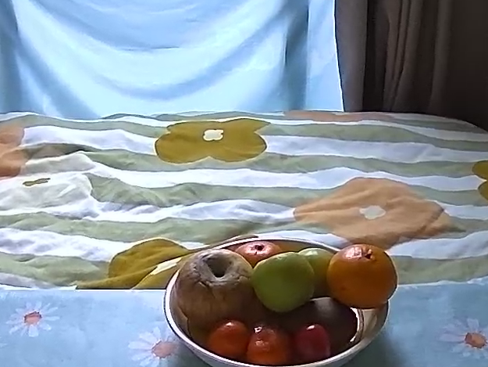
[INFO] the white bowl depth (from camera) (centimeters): 50.7
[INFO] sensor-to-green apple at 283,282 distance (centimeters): 48.6
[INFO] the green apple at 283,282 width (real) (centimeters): 5.2
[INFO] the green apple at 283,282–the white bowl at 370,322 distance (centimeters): 8.7
